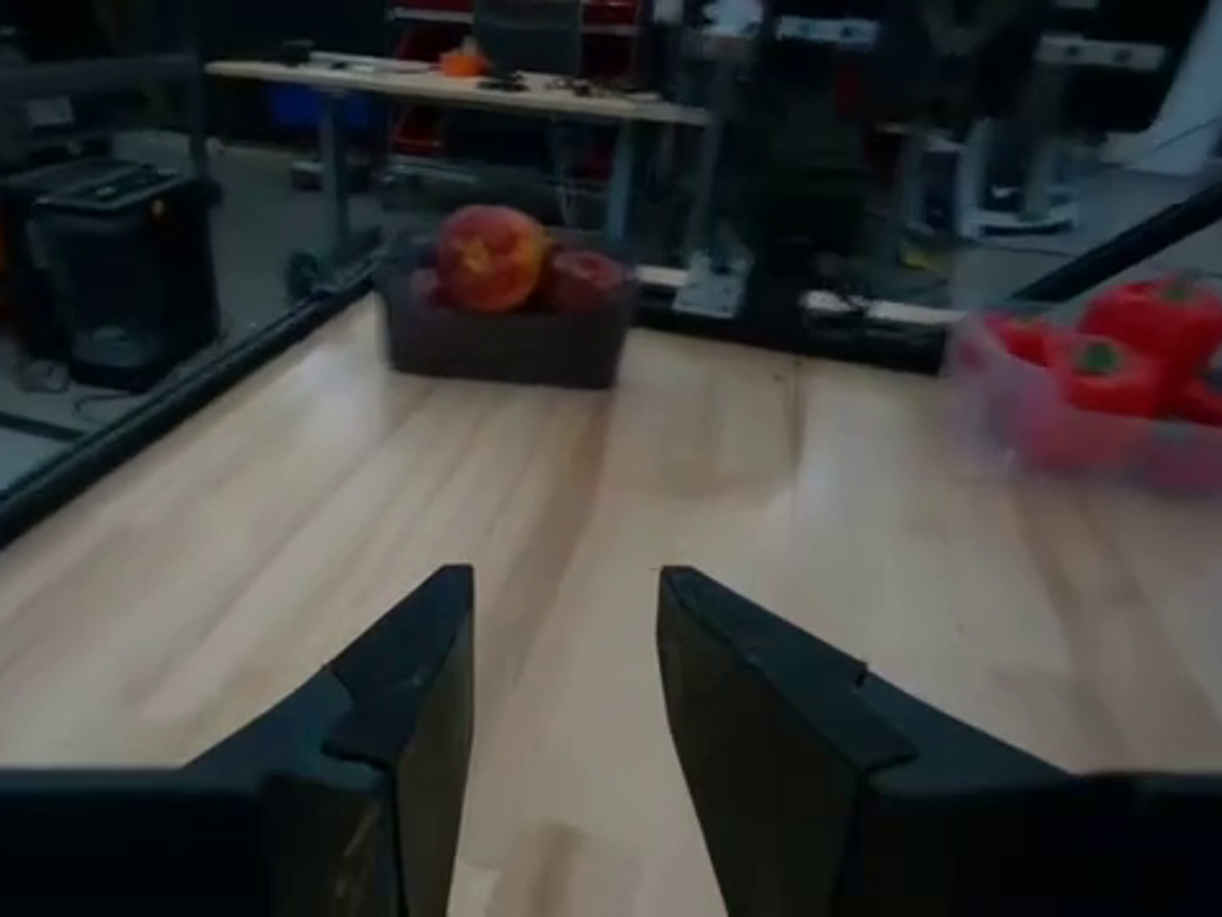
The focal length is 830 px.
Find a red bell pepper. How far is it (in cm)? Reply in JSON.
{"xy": [1167, 317], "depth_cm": 51.1}
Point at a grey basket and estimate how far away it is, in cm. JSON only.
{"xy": [533, 347], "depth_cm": 59.8}
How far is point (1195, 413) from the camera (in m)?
0.511
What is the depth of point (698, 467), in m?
0.528
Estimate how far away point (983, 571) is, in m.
0.448
